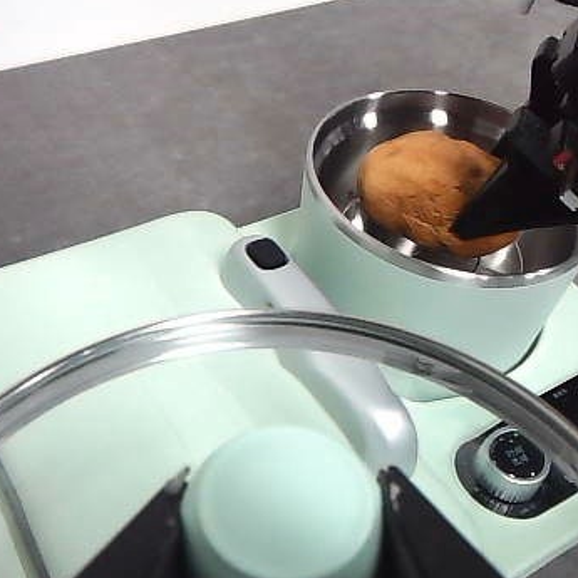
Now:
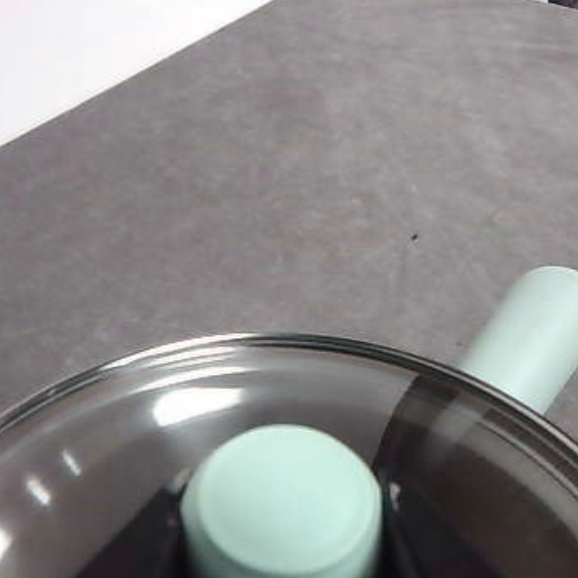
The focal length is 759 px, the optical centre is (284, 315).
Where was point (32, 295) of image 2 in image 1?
[313, 95]
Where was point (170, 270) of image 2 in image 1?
hidden
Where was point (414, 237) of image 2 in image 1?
hidden
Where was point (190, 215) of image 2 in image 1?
[417, 81]
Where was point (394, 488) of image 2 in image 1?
on the gripper
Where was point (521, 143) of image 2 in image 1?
out of view
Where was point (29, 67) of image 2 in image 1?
out of view
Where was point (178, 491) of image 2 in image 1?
on the gripper
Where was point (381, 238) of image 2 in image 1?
hidden
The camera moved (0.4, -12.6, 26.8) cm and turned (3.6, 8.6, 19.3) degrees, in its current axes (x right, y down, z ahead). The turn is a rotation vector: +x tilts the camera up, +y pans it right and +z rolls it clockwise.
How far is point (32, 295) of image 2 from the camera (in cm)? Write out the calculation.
Match in image 1: (313, 95)
Lens distortion: small
Without the rotation = (313, 95) rotated by (-3.6, -8.6, -19.3) degrees = (135, 164)
Parallax in y = 164 - 295 = -131 px
Pixels from centre = 164 - 315 = -151 px
Depth = (focal length * move down - pixels from centre * move ahead) / parallax = (759 * (-12.6) - (-151) * 26.8) / (-131) = (-9563.4 - (-4046.8)) / (-131) = -5516.6 / (-131) = 42.1 cm
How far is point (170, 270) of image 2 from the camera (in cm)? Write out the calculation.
Match in image 1: hidden, so can't triangulate
Depth ≈ 43.9 cm
